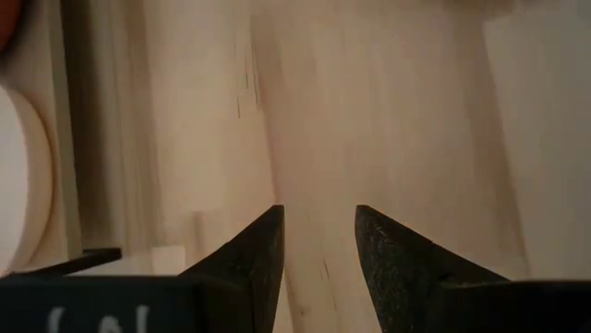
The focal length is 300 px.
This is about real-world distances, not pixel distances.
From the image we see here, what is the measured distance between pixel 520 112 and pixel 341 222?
0.364ft

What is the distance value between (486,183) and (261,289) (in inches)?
5.43

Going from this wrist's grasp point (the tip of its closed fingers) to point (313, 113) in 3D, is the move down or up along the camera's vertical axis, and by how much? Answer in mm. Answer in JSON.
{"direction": "up", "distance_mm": 56}

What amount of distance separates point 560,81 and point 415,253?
137 mm

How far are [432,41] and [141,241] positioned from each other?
0.27 meters

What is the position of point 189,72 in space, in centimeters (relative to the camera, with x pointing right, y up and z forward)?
(-8.6, 7.8, 23.8)

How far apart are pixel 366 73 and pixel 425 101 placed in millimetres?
39

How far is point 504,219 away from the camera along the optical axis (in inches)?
5.92

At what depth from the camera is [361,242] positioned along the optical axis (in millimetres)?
99

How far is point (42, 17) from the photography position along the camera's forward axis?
259 mm

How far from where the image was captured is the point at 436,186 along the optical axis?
0.16 metres

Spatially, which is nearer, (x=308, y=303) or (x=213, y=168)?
(x=308, y=303)

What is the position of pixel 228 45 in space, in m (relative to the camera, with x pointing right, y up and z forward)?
(-0.052, 0.093, 0.223)

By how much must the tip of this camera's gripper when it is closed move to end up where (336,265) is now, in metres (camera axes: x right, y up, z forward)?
(0.014, -0.040, 0.077)

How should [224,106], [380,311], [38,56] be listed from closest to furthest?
[380,311], [224,106], [38,56]

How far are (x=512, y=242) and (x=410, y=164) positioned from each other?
0.06 m

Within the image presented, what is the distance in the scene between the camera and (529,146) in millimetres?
146

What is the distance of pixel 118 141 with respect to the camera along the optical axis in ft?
0.90

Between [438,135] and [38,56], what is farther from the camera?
[38,56]

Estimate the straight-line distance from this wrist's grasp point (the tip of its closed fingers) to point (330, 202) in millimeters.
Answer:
80

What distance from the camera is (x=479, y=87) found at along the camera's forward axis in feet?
0.51

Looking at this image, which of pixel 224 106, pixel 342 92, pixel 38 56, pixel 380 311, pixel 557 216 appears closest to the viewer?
pixel 380 311

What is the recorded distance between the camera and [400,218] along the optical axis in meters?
0.17

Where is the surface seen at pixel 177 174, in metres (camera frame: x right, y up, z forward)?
(-0.097, -0.004, 0.242)

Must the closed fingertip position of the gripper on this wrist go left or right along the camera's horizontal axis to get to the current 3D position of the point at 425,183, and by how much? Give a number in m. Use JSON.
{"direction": "right", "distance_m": 0.061}

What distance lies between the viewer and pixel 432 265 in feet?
0.21

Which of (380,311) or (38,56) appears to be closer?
(380,311)
